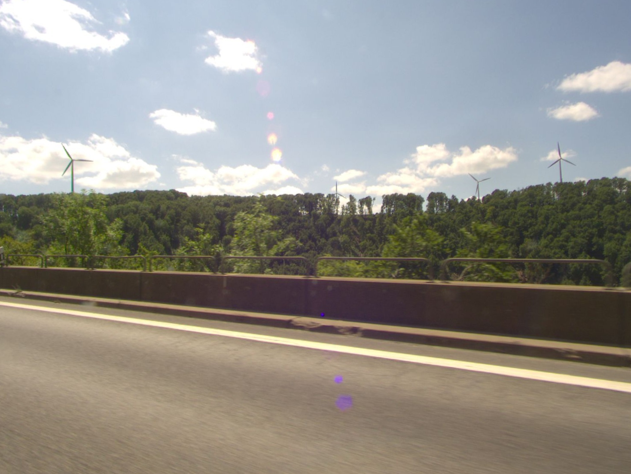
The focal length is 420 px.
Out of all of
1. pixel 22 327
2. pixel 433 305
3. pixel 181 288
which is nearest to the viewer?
pixel 433 305

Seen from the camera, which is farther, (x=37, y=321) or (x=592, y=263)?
(x=37, y=321)

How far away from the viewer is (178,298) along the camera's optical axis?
10074 mm

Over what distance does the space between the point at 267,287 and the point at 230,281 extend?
3.36 feet

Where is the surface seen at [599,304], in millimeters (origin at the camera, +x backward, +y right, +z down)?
(-5962, 3924, 892)

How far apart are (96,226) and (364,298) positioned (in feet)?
64.0

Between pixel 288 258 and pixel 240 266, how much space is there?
7.73 metres

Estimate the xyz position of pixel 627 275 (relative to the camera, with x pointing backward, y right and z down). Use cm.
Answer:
(-596, 429, 51)

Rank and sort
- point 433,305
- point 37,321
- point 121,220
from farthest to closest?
point 121,220
point 37,321
point 433,305

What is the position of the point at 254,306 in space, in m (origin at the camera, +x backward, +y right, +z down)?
(-8.89, -1.30, 1.40)

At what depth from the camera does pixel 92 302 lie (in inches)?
421

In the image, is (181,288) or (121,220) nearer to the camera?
(181,288)

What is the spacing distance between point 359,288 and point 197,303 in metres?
4.12

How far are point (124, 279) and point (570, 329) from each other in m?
10.0

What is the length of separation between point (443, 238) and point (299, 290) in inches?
308

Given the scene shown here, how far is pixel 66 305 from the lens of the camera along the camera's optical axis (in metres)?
10.6

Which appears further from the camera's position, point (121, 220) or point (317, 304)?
point (121, 220)

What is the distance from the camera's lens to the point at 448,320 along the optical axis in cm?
695

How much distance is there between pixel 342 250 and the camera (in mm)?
16678

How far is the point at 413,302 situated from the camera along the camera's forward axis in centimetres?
720

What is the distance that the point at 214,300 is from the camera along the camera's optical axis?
31.1 ft

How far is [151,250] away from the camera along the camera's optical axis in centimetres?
2325

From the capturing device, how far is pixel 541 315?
6310 mm
